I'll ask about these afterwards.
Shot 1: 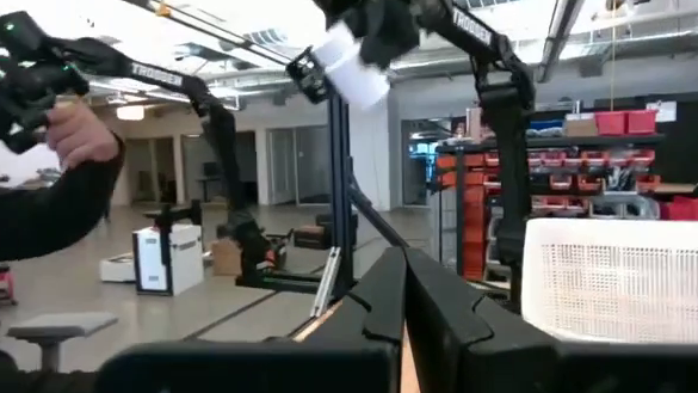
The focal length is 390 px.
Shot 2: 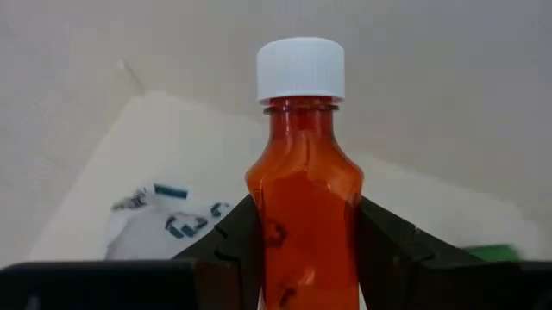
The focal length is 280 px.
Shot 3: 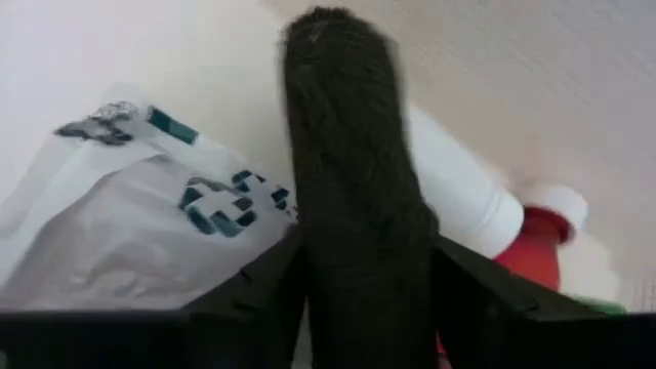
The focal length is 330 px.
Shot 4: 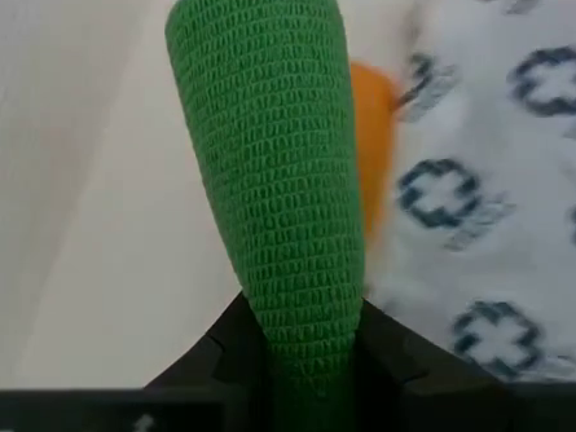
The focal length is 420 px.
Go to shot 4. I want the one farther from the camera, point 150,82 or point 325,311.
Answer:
Point 150,82 is the farther one.
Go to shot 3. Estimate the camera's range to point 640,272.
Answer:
Roughly 8.2in from the viewpoint.
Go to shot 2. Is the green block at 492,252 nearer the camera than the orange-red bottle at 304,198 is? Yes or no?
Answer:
no
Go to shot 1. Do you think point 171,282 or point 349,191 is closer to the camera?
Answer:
Point 349,191 is closer to the camera.
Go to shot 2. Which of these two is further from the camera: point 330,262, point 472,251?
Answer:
Point 472,251 is the more distant one.
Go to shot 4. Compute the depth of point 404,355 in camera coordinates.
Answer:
Maybe 2.7in.
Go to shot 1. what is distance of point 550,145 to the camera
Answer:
Close to 80.9in.
